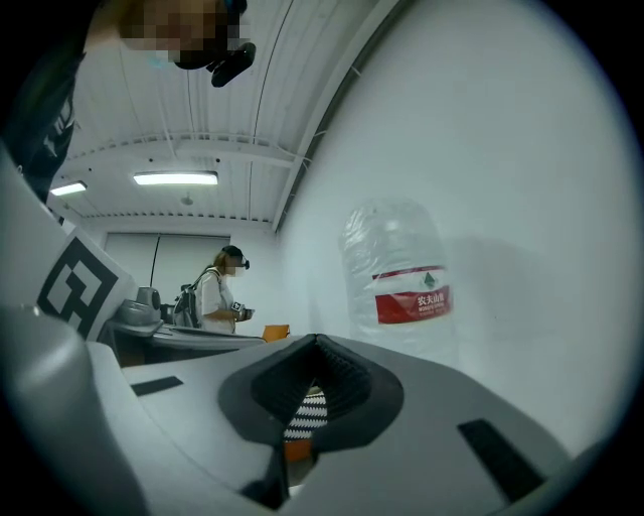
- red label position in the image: (413, 301)
